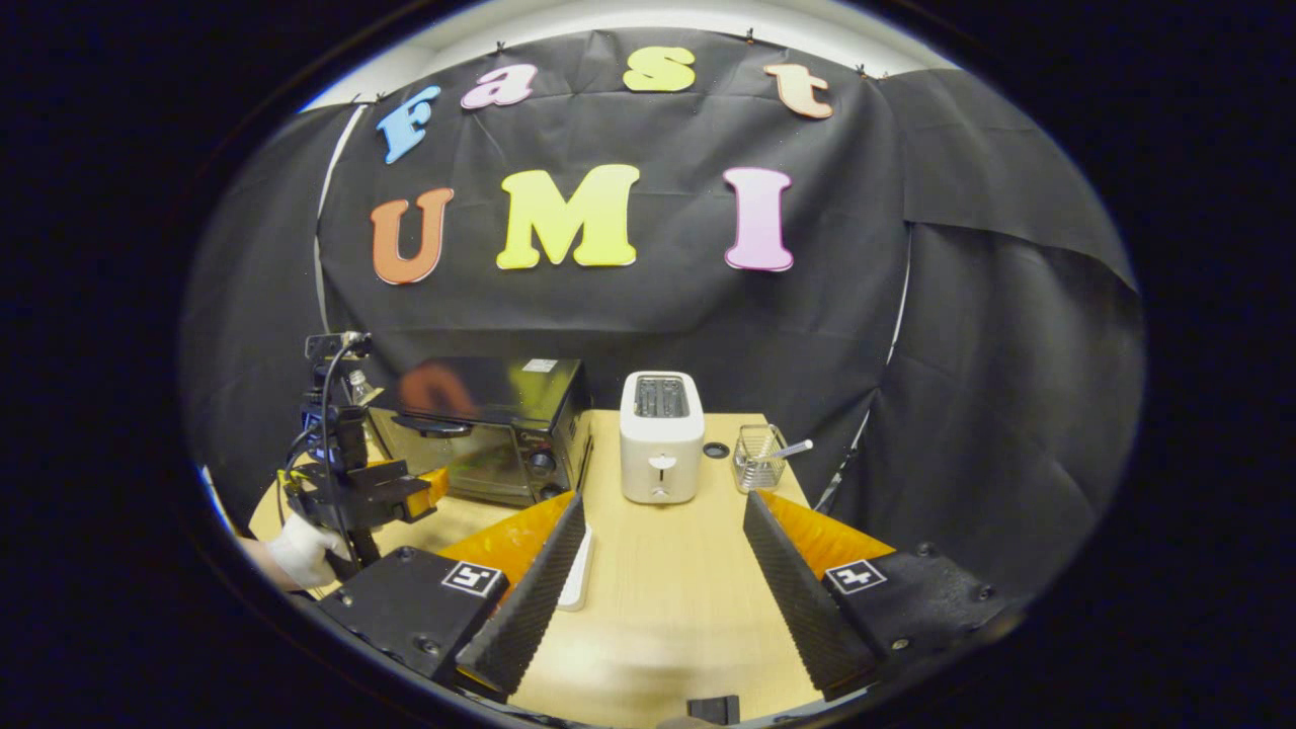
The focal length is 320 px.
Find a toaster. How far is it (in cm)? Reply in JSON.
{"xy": [660, 435], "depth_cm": 39.6}
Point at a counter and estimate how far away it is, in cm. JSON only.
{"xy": [668, 567], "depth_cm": 34.3}
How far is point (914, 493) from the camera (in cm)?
54.5
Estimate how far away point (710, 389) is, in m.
0.797
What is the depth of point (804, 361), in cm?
75.2
